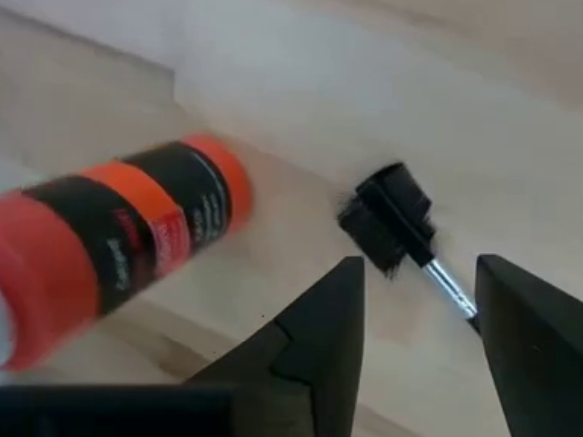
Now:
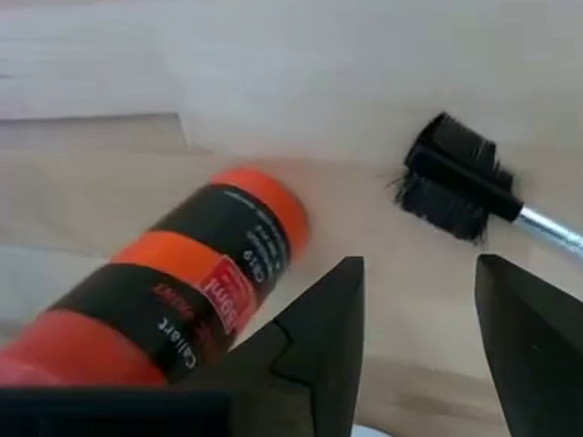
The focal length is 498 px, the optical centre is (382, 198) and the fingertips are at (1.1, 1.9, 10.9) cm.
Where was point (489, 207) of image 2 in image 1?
[408, 248]
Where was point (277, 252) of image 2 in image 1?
[219, 222]
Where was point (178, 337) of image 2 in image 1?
[121, 259]
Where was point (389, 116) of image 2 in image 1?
[353, 147]
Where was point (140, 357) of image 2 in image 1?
[87, 261]
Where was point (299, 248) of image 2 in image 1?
[237, 225]
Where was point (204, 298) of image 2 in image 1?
[151, 235]
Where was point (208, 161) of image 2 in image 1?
[183, 122]
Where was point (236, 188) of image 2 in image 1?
[202, 155]
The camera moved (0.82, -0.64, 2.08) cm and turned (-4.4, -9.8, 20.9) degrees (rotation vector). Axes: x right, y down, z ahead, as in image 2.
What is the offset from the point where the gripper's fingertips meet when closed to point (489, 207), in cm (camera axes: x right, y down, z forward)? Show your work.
Same point in image 1: (408, 248)
Lens distortion: small
Without the rotation = (408, 248) rotated by (4.4, 9.8, -20.9) degrees = (503, 183)
Shift in y = 183 - 207 = -24 px
Pixels from centre = 183 - 198 = -15 px
Depth = (focal length * move down - pixels from centre * move ahead) / shift = (498 * (-0.64) - (-15) * 2.08) / (-24) = (-318.72 - (-31.2)) / (-24) = -287.52 / (-24) = 12.0 cm
Right of the camera = (x - centre x) * depth / focal length = (489 - 382) * 12.0 / 498 = 2.6 cm
Down from the camera = (y - centre y) * depth / focal length = (207 - 198) * 12.0 / 498 = 0.2 cm
Offset = (right, down, depth) - fingertips = (2.6, 0.2, 12.0) - (1.1, 1.9, 10.9) = (1.5, -1.7, 1.1) cm
Would closing now pinch that exact spot? no
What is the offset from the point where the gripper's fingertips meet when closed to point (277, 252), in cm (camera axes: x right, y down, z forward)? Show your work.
Same point in image 1: (219, 222)
Lens distortion: small
Without the rotation = (219, 222) rotated by (4.4, 9.8, -20.9) degrees = (319, 223)
Shift in x = 319 - 277 = 42 px
Pixels from centre = 319 - 382 = -63 px
Depth = (focal length * move right - pixels from centre * move ahead) / shift = (498 * 0.82 - (-63) * 2.08) / 42 = (408.36 - (-131.04)) / 42 = 539.4 / 42 = 12.8 cm
Right of the camera = (x - centre x) * depth / focal length = (277 - 382) * 12.8 / 498 = -2.7 cm
Down from the camera = (y - centre y) * depth / focal length = (252 - 198) * 12.8 / 498 = 1.4 cm
Offset = (right, down, depth) - fingertips = (-2.7, 1.4, 12.8) - (1.1, 1.9, 10.9) = (-3.8, -0.5, 1.9) cm
Would closing now pinch that exact spot? no
